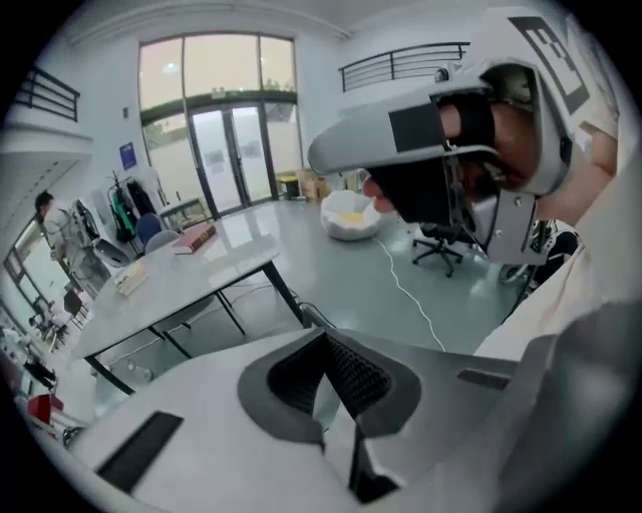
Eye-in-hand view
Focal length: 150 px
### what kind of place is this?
It's a bright, high-ceilinged indoor room with a smooth, shiny floor, like a lab or workspace.

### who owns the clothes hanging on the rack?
Can't tell from the photo.

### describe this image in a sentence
A fisheye view from a gripper shows a bright room with a white table, chairs, a clothes rack and glass doors, with a hand holding another grey gripper device at the right and a person standing at the left.

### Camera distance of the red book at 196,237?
about 0.64 m

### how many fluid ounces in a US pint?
16 fluid ounces

